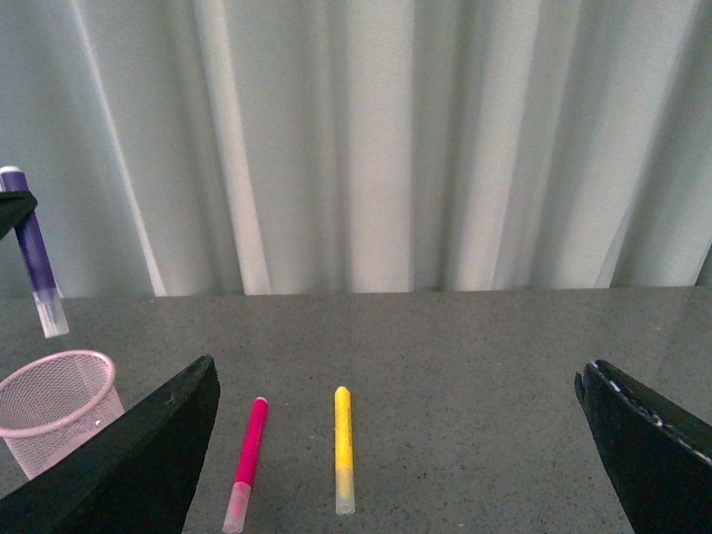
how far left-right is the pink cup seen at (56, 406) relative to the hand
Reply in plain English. The lateral shift required before the jaws line up with the pink cup seen at (56, 406) is 261 millimeters to the left.
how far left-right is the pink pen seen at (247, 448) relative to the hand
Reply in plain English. The lateral shift required before the jaws line up with the pink pen seen at (247, 448) is 107 millimeters to the left.
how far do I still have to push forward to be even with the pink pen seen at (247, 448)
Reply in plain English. For the fingertips to be even with the pink pen seen at (247, 448), the arm must advance 189 millimeters.
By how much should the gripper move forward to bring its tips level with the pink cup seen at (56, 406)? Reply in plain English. Along the tool axis, the pink cup seen at (56, 406) sits beyond the tool tip by 186 millimeters.
